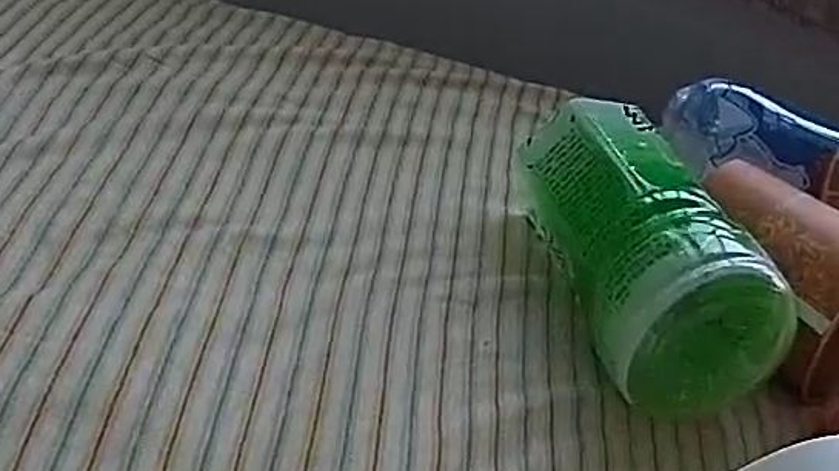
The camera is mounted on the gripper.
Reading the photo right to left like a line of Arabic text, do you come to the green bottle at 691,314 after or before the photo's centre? before
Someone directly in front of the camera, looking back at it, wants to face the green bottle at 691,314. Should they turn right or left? left
